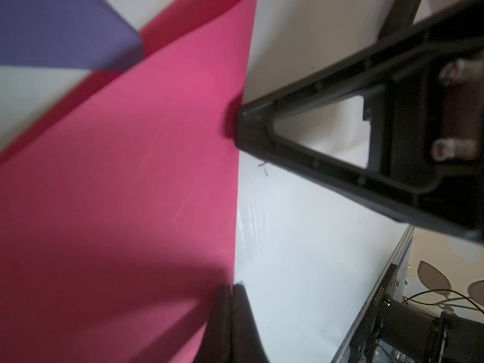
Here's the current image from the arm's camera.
**Question:** hey which is nearer the gripper tips, the purple paper at pixel x=35, y=33 or the pink paper at pixel x=87, y=241?
**Answer:** The pink paper

